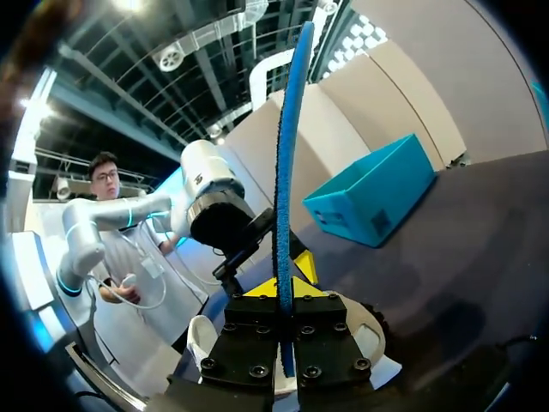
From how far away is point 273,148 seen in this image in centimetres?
175.1

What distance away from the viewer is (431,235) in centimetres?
24.3

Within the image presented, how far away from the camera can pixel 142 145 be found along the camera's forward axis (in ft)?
12.18

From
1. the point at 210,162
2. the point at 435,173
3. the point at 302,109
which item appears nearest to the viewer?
the point at 210,162

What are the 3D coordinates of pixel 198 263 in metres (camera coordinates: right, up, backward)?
(-0.942, -0.557, -1.725)

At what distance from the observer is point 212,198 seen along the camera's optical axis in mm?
196

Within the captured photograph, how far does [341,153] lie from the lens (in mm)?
1748

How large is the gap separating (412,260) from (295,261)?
199mm

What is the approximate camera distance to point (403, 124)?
5.332ft

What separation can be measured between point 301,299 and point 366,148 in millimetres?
2245

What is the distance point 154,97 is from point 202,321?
196.21 inches

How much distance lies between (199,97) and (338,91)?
4.21 meters

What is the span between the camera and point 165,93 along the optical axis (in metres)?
3.01

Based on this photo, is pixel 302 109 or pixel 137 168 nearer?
pixel 302 109

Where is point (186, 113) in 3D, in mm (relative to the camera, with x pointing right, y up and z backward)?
(-2999, 2930, -4256)

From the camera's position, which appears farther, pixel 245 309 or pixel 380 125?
pixel 380 125

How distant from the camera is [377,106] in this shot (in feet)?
5.46

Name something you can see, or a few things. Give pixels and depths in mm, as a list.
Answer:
- shoe (199,342): 105 mm
- insole (285,146): 72 mm
